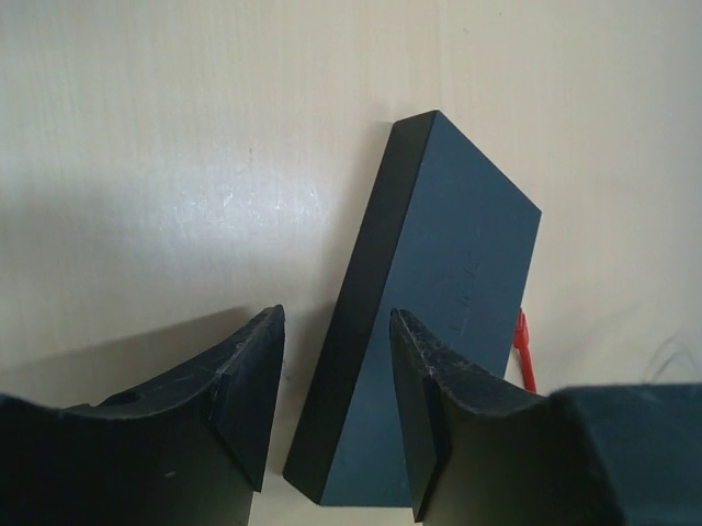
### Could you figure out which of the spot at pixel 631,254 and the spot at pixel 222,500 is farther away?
The spot at pixel 631,254.

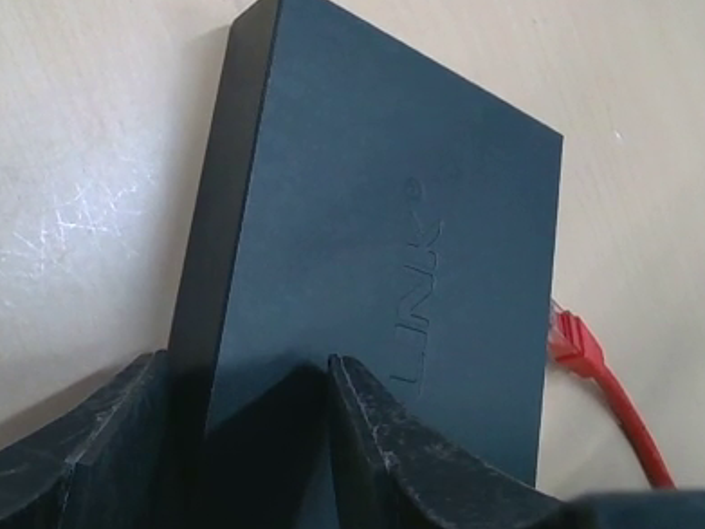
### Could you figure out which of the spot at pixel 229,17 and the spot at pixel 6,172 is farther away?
The spot at pixel 229,17.

